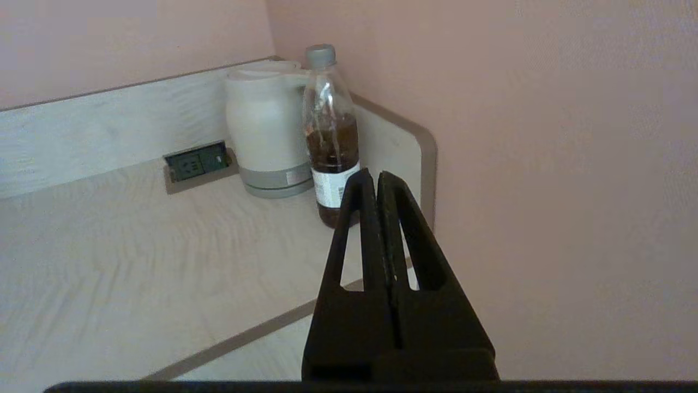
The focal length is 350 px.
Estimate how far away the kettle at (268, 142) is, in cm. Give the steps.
Real span ~ 20.3 cm
Edge pixels: (265, 60), (271, 198)
Span in the image = sqrt((271 - 265)**2 + (198 - 60)**2) = 138 px
Depth = focal length * real span / span in the image = 350 * 20.3 / 138 = 51.5 cm
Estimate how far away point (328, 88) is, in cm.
37.8
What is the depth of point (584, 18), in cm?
20.9
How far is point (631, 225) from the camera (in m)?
0.225
